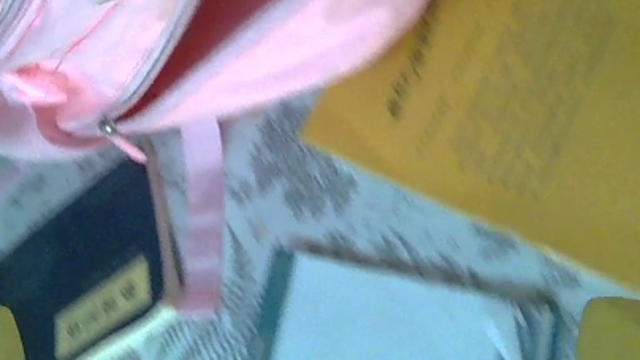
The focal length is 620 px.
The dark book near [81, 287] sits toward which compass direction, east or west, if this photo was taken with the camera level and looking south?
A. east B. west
A
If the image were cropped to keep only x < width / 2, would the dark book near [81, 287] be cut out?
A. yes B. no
B
